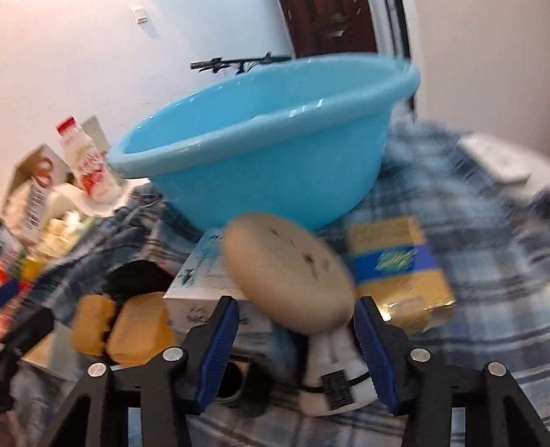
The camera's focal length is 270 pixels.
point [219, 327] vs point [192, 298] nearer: point [219, 327]
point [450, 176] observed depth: 0.23 metres
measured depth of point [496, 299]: 0.13 metres
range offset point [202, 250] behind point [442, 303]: 0.06 metres
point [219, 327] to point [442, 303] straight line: 0.11 metres
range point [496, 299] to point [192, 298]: 0.19 metres
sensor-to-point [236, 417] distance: 0.14 metres
